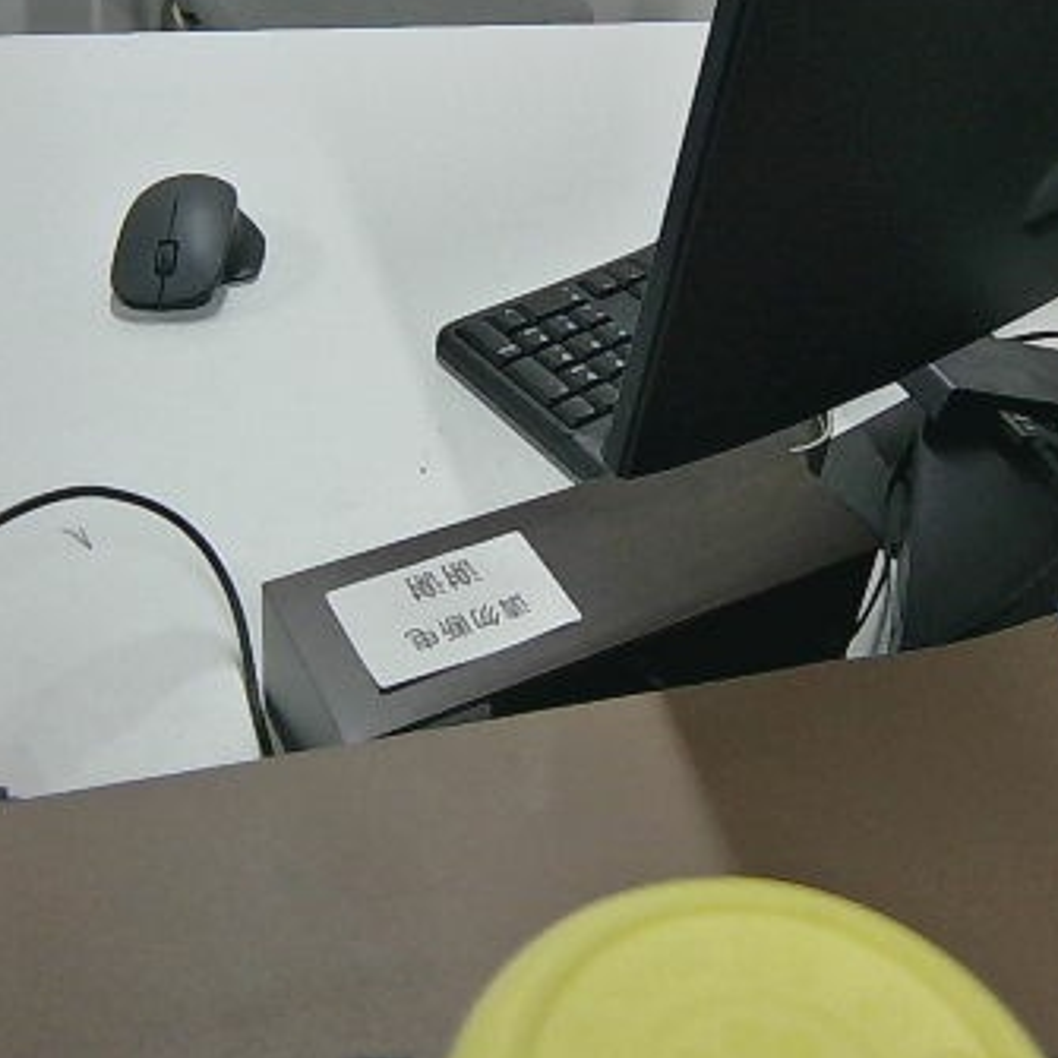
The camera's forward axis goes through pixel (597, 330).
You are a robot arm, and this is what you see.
Tell me the coordinates of the mouse in the camera's frame of reference, where the axes are x forward, y right, z down, in metres. 0.761, -0.212, -0.046
